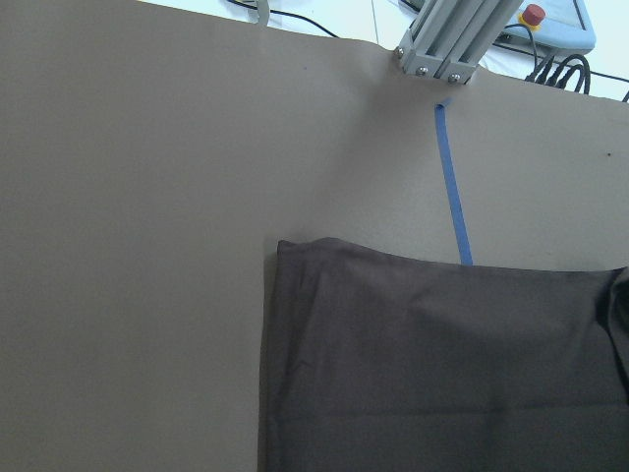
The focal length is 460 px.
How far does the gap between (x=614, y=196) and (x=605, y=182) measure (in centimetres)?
1.5

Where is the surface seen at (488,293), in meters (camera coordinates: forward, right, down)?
(0.332, 0.126, 0.040)

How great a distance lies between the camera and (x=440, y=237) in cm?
34.4

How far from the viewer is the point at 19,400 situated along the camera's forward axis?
8.98 inches

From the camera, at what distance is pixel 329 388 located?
0.27 metres

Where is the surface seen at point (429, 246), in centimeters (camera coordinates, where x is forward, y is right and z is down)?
(33.8, 8.5, 0.6)

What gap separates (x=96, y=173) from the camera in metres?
0.29

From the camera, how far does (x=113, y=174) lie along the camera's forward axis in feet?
0.97

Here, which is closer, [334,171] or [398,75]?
[334,171]

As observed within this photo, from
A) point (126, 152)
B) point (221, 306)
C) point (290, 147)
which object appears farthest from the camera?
point (290, 147)

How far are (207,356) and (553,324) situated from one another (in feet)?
0.81

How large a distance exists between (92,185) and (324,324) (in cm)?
17.1

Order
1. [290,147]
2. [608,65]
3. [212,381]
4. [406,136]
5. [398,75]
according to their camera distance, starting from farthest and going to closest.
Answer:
1. [608,65]
2. [398,75]
3. [406,136]
4. [290,147]
5. [212,381]

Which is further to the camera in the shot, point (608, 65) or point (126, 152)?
point (608, 65)

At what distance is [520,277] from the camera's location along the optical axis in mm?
346

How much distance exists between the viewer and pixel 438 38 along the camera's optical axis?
38.5 cm

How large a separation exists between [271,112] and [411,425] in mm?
243

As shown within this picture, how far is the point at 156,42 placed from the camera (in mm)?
355

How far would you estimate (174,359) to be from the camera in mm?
256

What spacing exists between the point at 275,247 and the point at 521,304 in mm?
185

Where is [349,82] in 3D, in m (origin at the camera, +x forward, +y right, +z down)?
(0.392, 0.029, -0.134)

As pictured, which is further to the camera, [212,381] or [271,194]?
[271,194]

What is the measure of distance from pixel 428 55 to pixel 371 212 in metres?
0.16
